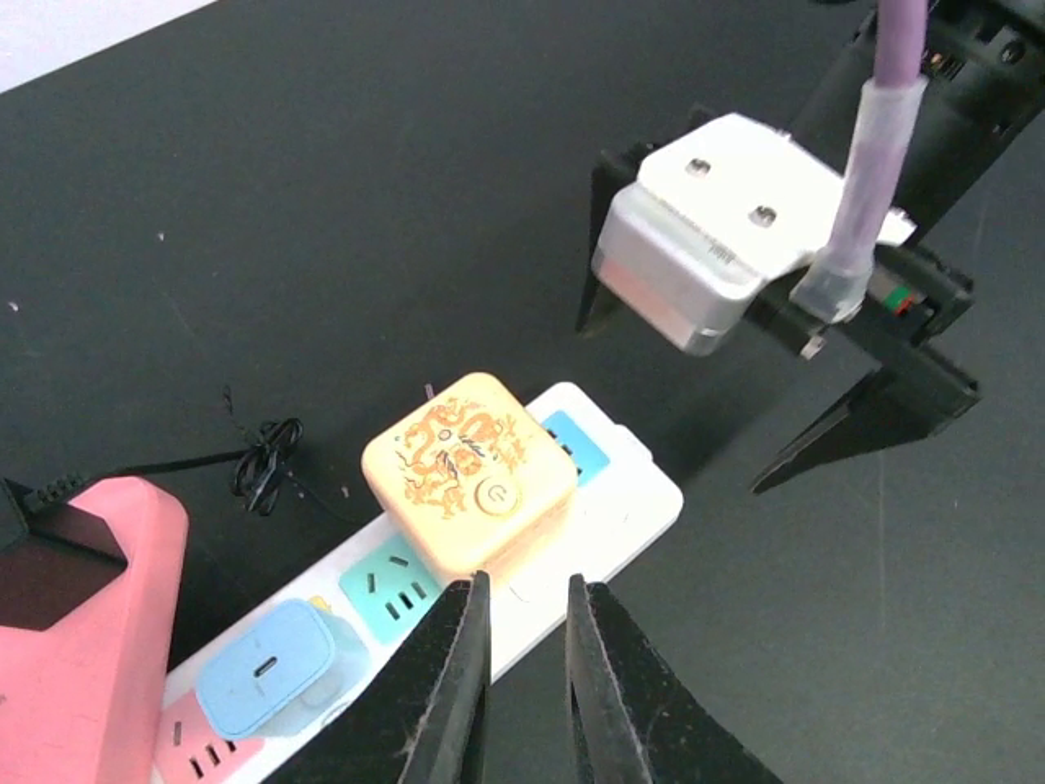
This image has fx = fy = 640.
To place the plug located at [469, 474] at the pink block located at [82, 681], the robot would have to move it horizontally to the left in the image.
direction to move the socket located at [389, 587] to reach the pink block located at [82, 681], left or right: left
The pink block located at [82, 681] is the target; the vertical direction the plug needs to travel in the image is down.
